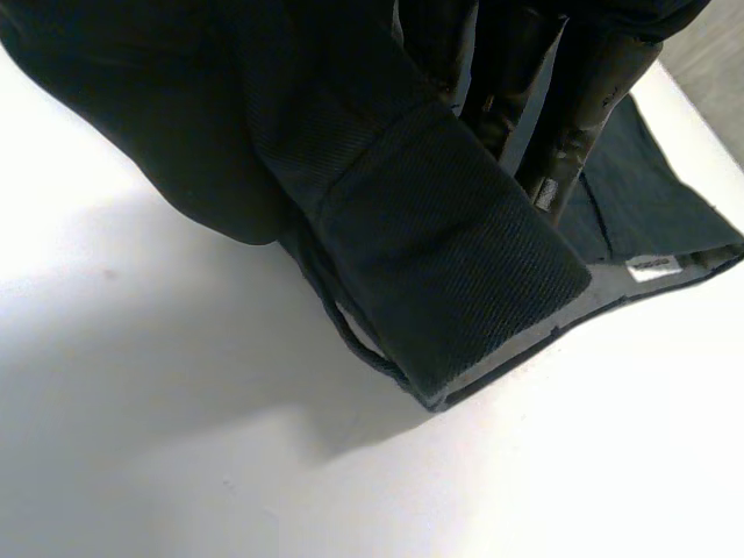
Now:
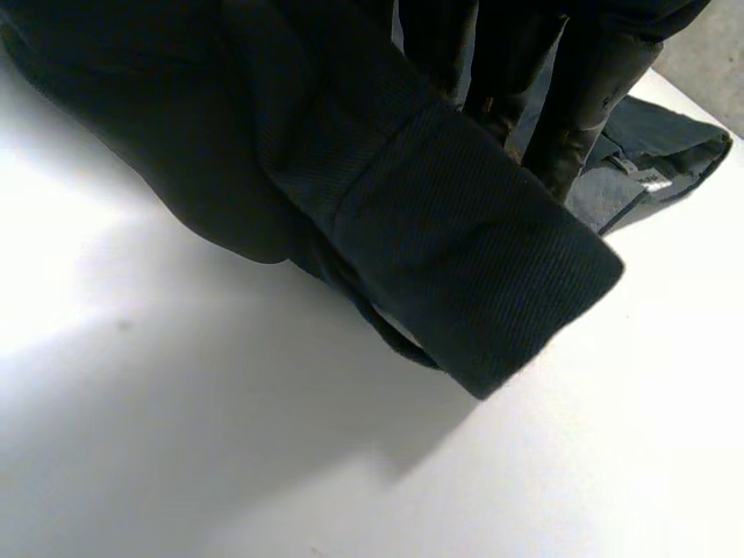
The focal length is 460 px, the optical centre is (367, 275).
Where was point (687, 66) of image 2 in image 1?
[724, 108]
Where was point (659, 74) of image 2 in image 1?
[694, 110]
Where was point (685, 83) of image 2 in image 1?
[717, 124]
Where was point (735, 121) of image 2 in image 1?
out of view
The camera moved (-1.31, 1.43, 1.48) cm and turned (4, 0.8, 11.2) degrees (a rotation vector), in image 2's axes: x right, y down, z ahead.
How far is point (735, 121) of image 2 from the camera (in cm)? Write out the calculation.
In image 1: out of view, so can't triangulate
Depth ≈ 57.0 cm
